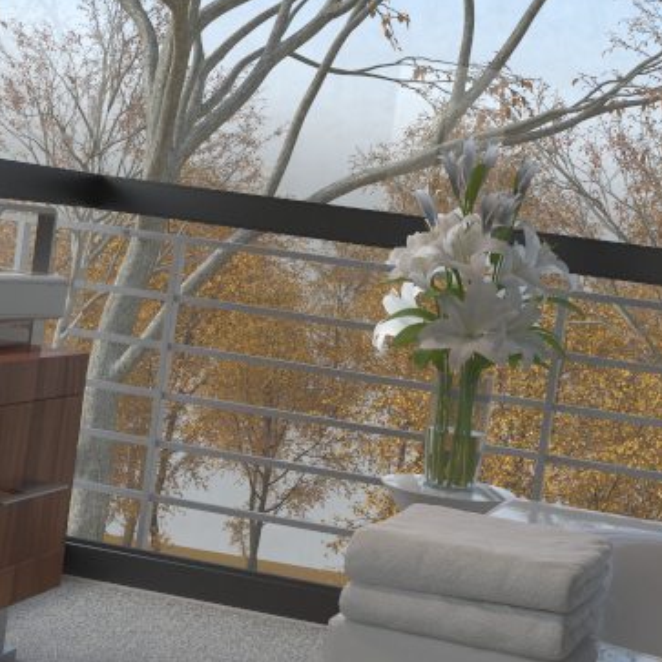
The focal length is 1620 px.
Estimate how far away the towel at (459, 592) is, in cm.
227.1
